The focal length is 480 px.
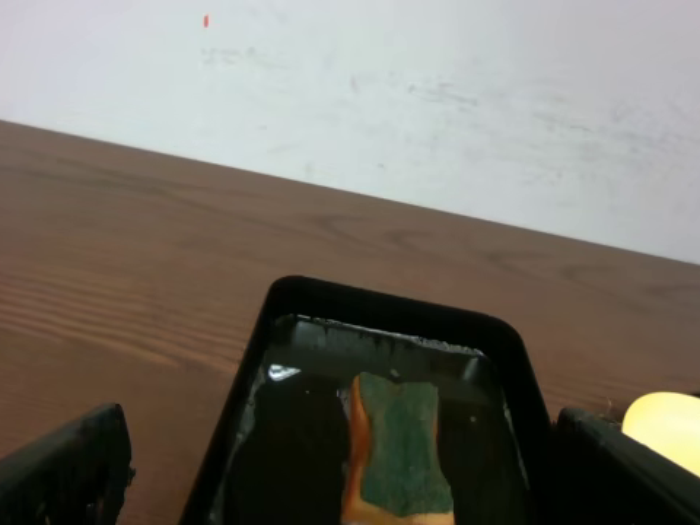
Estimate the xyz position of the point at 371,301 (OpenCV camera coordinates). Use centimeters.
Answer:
(1.6, 2.9, 35.4)

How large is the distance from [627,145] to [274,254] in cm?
43.9

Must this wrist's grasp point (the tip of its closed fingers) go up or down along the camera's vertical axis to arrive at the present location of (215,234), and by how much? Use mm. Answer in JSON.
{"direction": "up", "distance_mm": 62}

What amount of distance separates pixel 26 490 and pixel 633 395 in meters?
0.42

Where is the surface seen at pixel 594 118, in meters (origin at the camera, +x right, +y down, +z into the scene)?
(0.284, -0.167, 0.553)

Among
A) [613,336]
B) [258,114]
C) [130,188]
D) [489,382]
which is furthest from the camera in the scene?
[258,114]

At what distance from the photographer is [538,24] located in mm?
509

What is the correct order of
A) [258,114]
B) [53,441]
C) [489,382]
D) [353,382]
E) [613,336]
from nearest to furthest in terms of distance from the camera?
[53,441] → [353,382] → [489,382] → [613,336] → [258,114]

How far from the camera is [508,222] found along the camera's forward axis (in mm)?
622

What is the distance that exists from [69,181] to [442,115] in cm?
41.9

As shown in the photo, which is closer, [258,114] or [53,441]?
[53,441]

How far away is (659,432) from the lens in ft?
1.03

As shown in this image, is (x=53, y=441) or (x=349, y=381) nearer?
(x=53, y=441)

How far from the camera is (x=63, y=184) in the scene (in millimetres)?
482

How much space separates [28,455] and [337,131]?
0.54m

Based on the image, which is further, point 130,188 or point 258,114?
point 258,114

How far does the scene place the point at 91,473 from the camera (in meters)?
0.08

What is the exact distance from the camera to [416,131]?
57.1cm

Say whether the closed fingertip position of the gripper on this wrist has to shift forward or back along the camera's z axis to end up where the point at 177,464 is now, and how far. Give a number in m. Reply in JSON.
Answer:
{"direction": "forward", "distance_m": 0.157}

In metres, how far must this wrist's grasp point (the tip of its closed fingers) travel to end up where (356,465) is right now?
0.17

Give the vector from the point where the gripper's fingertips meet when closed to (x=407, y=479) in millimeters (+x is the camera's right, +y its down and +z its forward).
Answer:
(32, 76, 144)

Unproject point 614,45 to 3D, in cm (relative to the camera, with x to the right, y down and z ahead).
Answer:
(28.7, -23.5, 51.6)

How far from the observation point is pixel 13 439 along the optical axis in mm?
244

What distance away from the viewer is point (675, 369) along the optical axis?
42.2 centimetres

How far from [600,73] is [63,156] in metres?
0.61

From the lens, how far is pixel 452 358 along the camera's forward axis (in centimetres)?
36.1

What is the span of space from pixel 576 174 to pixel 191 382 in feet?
1.68
